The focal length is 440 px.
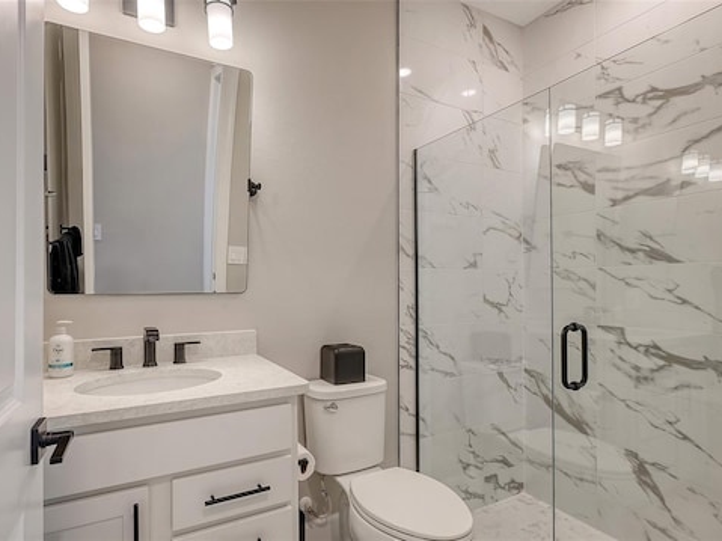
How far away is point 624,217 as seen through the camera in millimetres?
1933

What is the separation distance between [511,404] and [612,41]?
5.97ft

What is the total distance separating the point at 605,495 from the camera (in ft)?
6.54

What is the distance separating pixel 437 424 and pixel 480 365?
356 mm

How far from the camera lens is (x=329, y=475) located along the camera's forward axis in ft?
5.59

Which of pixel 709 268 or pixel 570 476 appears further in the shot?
pixel 570 476

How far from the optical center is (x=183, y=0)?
1.57 metres

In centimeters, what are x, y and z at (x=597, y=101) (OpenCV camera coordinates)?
(103, -74, 201)

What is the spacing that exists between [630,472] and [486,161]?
4.91 ft

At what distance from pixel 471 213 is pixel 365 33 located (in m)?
0.97

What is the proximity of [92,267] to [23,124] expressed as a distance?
932mm

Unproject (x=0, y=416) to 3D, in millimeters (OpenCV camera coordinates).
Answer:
(-448, 181, 511)

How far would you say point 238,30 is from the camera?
1.68 metres

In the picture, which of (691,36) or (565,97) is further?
(565,97)

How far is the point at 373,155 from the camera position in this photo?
205 centimetres

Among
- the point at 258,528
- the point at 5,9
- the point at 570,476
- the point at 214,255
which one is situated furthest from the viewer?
the point at 570,476

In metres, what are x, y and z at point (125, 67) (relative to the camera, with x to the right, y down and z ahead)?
(-0.81, -0.70, 1.45)

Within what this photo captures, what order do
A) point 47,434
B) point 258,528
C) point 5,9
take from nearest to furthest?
point 5,9, point 47,434, point 258,528

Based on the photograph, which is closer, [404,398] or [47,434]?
[47,434]

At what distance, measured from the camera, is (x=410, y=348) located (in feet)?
7.02

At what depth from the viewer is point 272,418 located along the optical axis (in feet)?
3.96

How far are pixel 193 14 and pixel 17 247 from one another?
4.51 ft

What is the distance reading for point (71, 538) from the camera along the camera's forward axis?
94 cm
